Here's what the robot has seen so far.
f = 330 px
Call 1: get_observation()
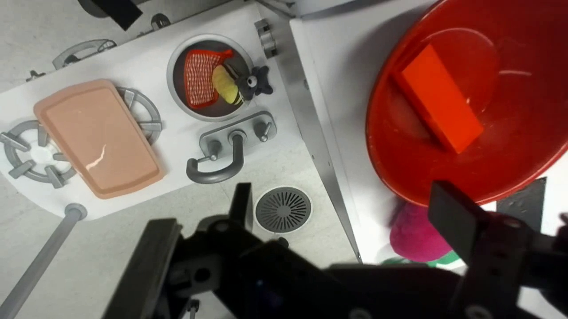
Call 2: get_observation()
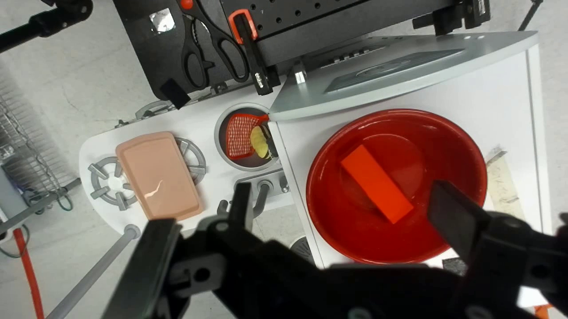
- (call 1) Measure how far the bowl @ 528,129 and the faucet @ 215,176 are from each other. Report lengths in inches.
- 16.0 inches
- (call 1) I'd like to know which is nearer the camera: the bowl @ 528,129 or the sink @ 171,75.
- The bowl
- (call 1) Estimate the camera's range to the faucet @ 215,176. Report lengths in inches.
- 20.5 inches
